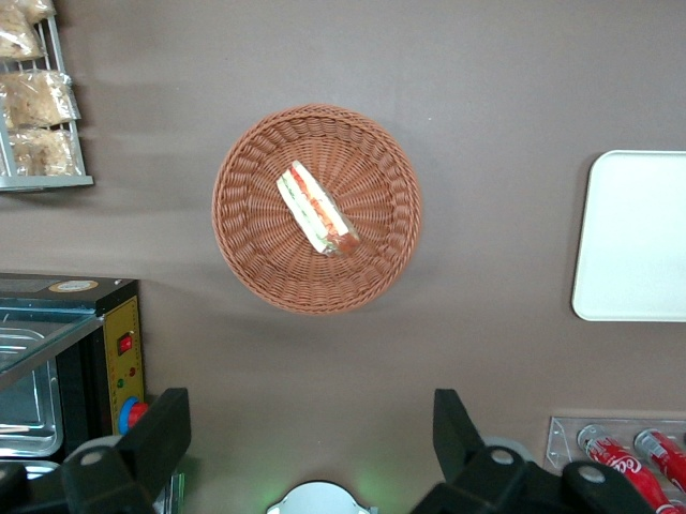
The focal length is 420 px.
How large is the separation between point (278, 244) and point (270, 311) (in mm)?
113

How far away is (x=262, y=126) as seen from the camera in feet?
1.820

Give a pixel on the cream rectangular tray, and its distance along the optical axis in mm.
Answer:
[638, 237], 638 mm

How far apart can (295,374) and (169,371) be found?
211 mm

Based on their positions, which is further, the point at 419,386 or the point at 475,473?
the point at 419,386

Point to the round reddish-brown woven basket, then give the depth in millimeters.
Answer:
(241,205), 613 millimeters

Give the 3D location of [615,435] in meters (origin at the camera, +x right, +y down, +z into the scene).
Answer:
(0.464, 0.297, 0.710)

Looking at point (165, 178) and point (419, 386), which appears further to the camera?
point (419, 386)

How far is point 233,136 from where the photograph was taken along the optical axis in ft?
2.002

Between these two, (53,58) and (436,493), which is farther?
(53,58)

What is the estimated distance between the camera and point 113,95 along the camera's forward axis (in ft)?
1.959

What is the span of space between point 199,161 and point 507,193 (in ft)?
1.523

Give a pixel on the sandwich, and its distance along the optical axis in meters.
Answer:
[314,208], 0.540 meters

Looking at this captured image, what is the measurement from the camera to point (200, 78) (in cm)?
59.2

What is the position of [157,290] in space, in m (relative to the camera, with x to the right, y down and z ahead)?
(-0.302, 0.045, 0.663)

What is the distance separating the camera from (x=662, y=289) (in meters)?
0.656

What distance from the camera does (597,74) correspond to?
58.9cm

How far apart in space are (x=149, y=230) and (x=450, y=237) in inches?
18.36

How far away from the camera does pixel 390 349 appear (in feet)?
2.244

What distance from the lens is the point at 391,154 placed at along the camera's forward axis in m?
0.567
